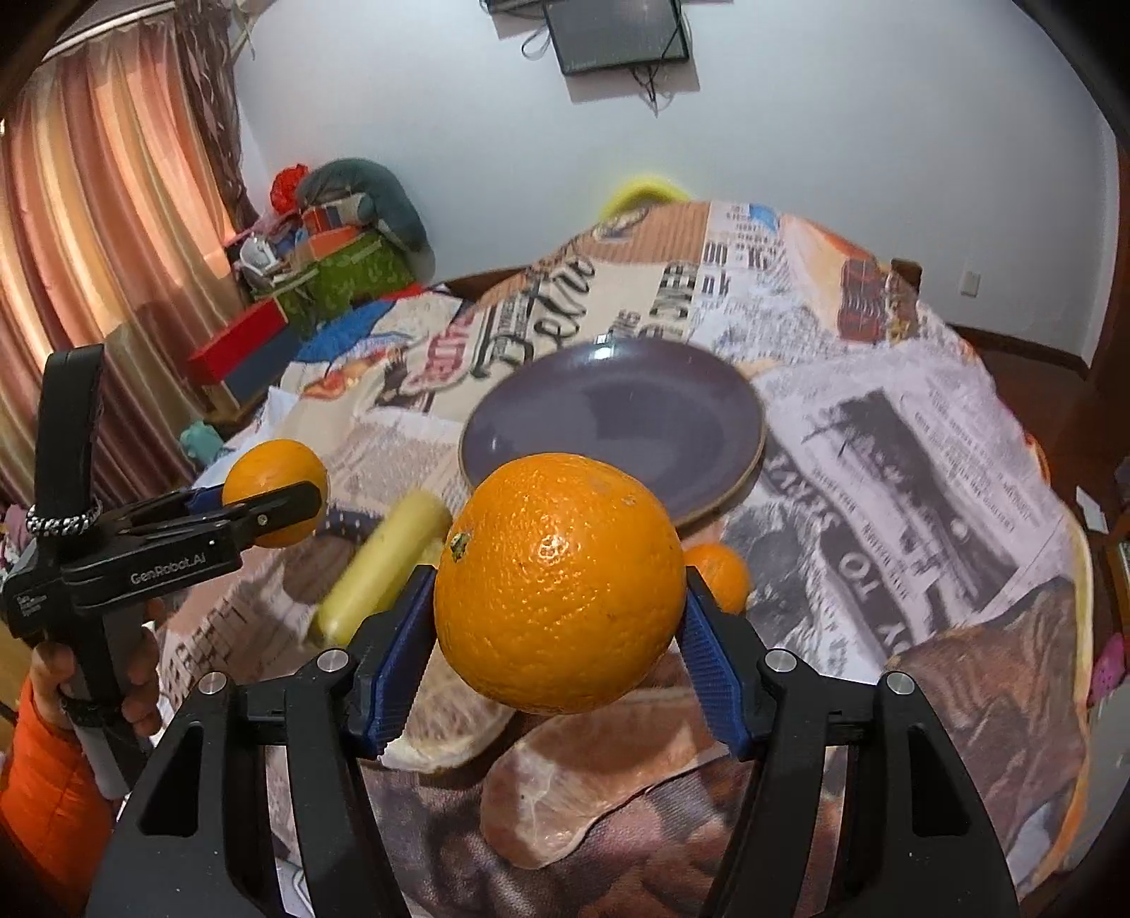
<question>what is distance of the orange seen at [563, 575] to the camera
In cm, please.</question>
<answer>From the lens, the orange seen at [563, 575] is about 8.1 cm away.</answer>
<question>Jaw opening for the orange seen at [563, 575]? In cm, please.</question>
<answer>A gripper closing on the orange seen at [563, 575] needs an opening of about 5.5 cm.</answer>
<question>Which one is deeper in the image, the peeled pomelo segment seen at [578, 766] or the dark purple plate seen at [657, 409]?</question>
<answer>For the dark purple plate seen at [657, 409] versus the peeled pomelo segment seen at [578, 766], the deeper object is the dark purple plate.</answer>
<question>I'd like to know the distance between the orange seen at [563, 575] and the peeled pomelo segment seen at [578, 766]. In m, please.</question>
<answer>From the orange seen at [563, 575] to the peeled pomelo segment seen at [578, 766] it is 0.092 m.</answer>
